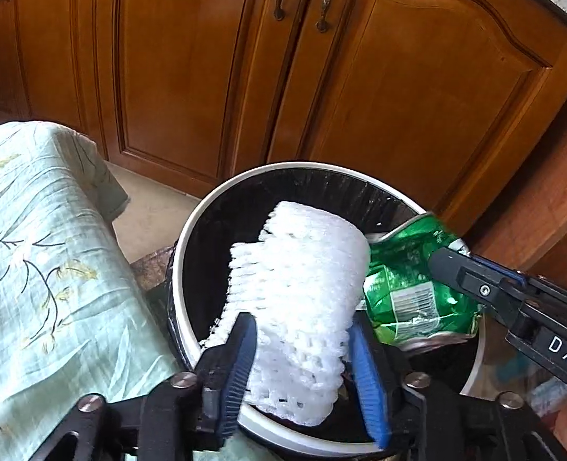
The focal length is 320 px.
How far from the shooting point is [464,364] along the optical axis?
16.1 cm

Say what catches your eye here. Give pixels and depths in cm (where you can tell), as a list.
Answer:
- pale green floral cloth (25, 260): 16.1 cm
- can (409, 291): 16.7 cm
- white foam fruit net (298, 291)

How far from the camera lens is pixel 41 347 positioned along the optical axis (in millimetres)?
133

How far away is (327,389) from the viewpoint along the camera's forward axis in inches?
4.57

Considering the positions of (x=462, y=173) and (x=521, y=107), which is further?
(x=462, y=173)

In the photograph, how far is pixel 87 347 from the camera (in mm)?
140

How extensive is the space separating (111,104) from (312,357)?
75.5cm

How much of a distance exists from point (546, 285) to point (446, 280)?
78mm

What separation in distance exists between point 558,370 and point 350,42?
19.31 inches

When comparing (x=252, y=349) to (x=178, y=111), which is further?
(x=178, y=111)

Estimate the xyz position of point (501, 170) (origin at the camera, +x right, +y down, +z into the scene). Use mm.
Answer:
(383, -110, 473)

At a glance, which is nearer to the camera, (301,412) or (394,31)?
(301,412)

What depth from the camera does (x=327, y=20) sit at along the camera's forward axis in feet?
1.340

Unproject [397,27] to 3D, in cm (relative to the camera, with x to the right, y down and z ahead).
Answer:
(16.2, -29.8, 38.5)

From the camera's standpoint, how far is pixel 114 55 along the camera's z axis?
0.548 m

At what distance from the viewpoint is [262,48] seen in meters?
0.468

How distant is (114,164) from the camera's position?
79.5 centimetres

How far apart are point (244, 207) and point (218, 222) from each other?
2.6 cm
